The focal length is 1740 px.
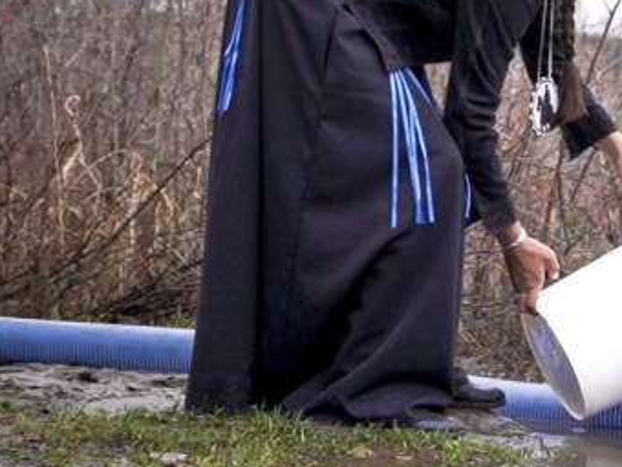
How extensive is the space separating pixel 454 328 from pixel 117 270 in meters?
2.75

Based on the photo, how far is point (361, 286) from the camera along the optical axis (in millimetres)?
4264

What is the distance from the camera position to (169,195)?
23.3 feet

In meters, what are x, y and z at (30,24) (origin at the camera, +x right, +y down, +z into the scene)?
(-1.38, -1.03, 8.69)

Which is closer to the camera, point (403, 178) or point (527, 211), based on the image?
point (403, 178)

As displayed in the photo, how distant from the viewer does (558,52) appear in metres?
4.60

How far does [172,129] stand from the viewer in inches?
301

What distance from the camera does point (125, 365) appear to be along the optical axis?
5.64 meters

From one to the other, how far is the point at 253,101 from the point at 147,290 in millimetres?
2673

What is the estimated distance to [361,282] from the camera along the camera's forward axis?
4264 mm

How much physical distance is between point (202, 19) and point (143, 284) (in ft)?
5.64

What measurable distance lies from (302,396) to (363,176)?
1.94 feet

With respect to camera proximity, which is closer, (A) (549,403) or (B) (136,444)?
(B) (136,444)

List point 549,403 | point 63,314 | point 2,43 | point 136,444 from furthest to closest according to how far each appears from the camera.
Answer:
point 2,43 → point 63,314 → point 549,403 → point 136,444

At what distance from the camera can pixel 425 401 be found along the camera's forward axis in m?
4.36

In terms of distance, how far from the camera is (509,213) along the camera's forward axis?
4284 mm

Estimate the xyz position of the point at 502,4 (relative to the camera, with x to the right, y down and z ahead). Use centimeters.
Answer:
(45, -54, 409)

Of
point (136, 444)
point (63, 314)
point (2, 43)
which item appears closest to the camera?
point (136, 444)

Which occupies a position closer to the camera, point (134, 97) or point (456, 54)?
point (456, 54)

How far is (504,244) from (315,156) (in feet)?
1.73

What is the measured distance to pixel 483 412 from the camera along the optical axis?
482 cm

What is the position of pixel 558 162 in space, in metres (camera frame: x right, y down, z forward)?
(0.92, -0.26, 6.40)

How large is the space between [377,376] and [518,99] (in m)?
3.10
